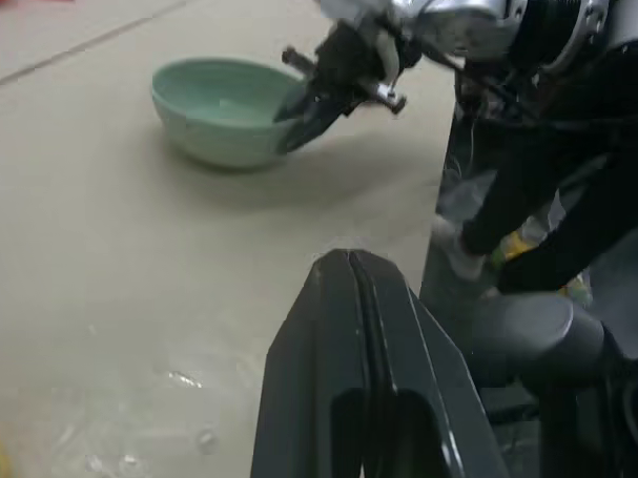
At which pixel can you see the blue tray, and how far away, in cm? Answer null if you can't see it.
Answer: null
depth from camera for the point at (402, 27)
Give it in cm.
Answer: 27.5 cm.
